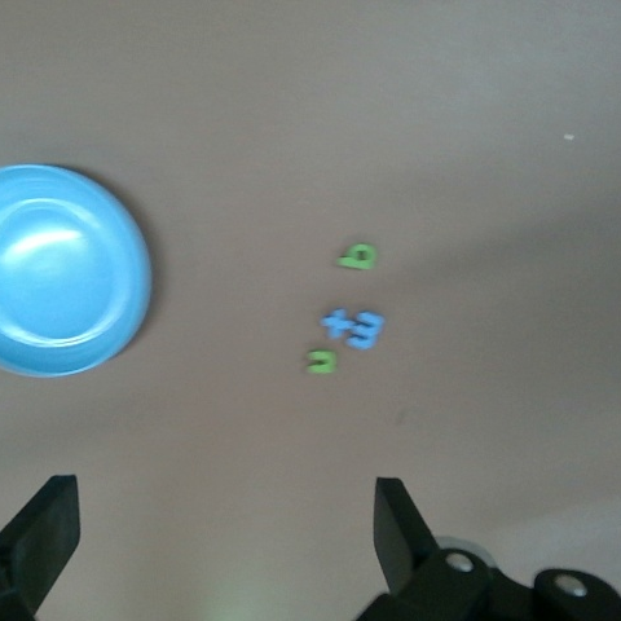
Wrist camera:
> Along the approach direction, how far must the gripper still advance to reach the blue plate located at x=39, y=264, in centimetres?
32.6 cm
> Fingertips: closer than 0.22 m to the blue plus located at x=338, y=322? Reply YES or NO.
NO
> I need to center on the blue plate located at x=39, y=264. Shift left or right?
left
